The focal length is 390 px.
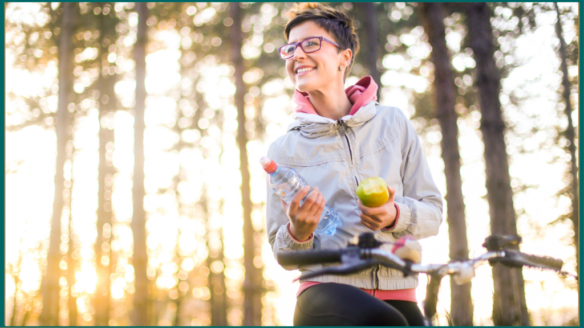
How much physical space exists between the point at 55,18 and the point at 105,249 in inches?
358

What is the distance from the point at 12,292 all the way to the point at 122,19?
833 cm

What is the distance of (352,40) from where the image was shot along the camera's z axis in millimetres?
2625

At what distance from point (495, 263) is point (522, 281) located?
6.52 m

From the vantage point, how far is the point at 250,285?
953cm

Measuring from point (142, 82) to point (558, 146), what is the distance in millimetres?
9818

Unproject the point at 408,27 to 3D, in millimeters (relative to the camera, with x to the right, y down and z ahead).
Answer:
(2804, -3301, 9461)

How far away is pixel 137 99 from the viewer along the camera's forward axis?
29.1 feet

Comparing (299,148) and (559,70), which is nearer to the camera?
(299,148)

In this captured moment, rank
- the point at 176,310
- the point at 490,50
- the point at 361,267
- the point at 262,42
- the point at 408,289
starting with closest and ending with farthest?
the point at 361,267 < the point at 408,289 < the point at 490,50 < the point at 262,42 < the point at 176,310

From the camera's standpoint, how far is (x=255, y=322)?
9750 mm

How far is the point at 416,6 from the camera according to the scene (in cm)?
905

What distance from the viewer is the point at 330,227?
2.08m

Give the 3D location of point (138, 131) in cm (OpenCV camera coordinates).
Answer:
(-344, -72, 880)

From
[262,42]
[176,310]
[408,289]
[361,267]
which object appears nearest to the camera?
[361,267]

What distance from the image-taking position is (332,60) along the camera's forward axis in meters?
2.37

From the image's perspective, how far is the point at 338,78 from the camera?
2.46m

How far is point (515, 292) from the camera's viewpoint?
263 inches

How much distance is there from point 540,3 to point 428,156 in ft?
14.3

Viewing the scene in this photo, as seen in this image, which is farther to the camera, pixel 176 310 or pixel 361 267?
pixel 176 310

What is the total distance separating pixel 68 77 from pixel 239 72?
459 cm

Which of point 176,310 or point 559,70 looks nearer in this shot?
point 559,70

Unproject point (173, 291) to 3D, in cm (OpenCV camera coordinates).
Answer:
(-615, 660, 2027)
